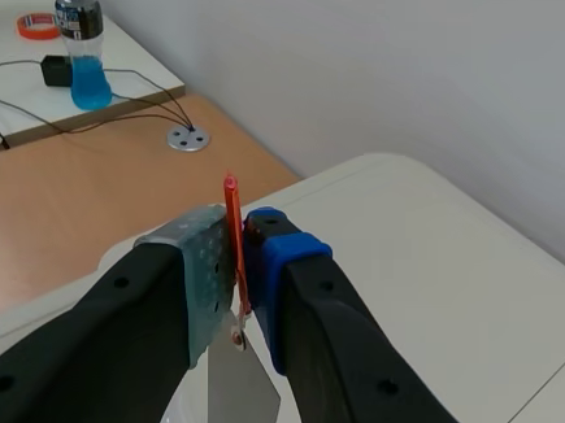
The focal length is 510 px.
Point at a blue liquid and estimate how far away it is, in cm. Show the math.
Position in the image: (91, 88)
Edges: (91, 56), (91, 109)
Size in pixels = 109 - 56 = 53 px
Actual size ≈ 9.2 cm
Distance = focal length × actual size / size in pixels = 510 × 9.2 / 53 = 88.5 cm
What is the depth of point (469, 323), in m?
0.419
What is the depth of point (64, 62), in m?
0.925
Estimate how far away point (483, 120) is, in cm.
55.9
